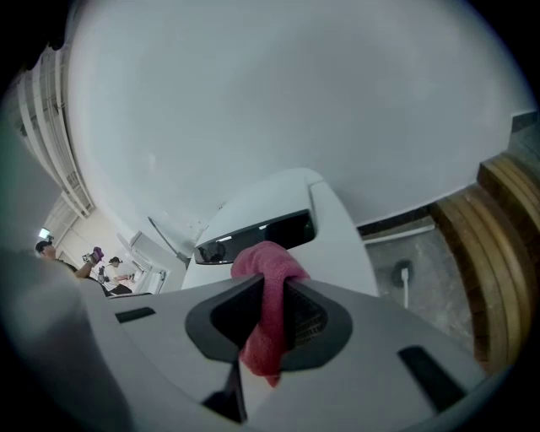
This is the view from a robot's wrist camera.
Seen from the camera, of point (260, 241) and point (320, 276) the further one is point (260, 241).
As far as I can tell, point (348, 183) is 15.1 in from the camera.
Between point (254, 159) and point (358, 260), the nearer to the camera turns out to be point (358, 260).
From the viewpoint of this photo, point (267, 119) is 12.0 in away.
In camera coordinates, point (310, 267) has a depth of 5.0 in.
Straight-line distance, point (267, 119) to point (310, 267): 14.6 in.
In the real scene, point (260, 241) and point (358, 260) are separated by 4.8 in, point to point.
